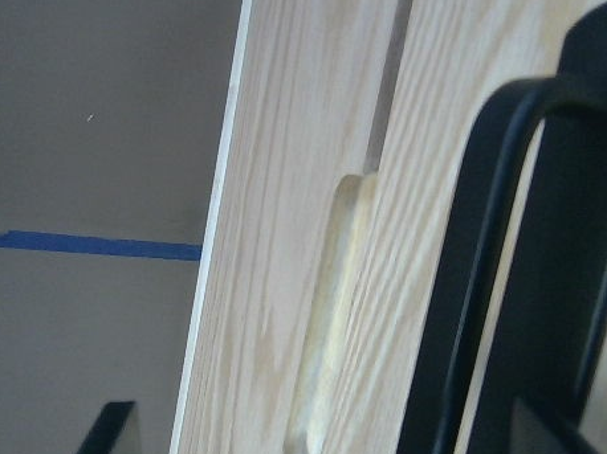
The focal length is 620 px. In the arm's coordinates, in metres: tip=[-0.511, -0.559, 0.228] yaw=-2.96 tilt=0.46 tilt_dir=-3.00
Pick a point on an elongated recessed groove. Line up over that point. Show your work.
Elongated recessed groove: at (325, 331)
Spot straight below the gripper: (134, 258)
Offset right in the picture: about 0.042 m
Offset up in the picture: about -0.005 m
Picture right, in the arm's axes = (cos(yaw), sin(yaw)) = (cos(-2.96), sin(-2.96)) = (-0.984, -0.181)
Picture up, in the arm's axes = (-sin(yaw), cos(yaw)) = (0.181, -0.984)
Move = offset right * picture right + offset up * picture up = 0.042 * (-0.984, -0.181) + (-0.005) * (0.181, -0.984) = (-0.042, -0.003) m
New position = tip + move = (-0.511, -0.559) + (-0.042, -0.003) = (-0.553, -0.562) m
Length of the move = sqrt((-0.042)^2 + (-0.003)^2) = 0.042 m
Lined up already (within 0.02 m)? 0.042 >= 0.02, so no
